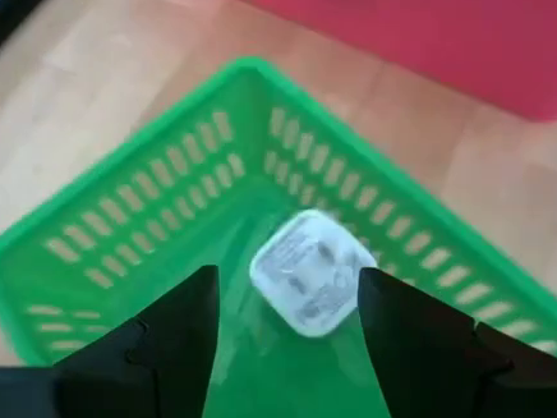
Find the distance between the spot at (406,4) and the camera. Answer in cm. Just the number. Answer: 17.9
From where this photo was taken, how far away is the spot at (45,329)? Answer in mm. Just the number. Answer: 110
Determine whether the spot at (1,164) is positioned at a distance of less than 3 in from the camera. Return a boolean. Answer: false
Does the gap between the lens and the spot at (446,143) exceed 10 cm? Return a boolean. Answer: true
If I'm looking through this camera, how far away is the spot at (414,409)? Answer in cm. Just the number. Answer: 7.6
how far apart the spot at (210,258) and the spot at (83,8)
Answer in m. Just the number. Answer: 0.169
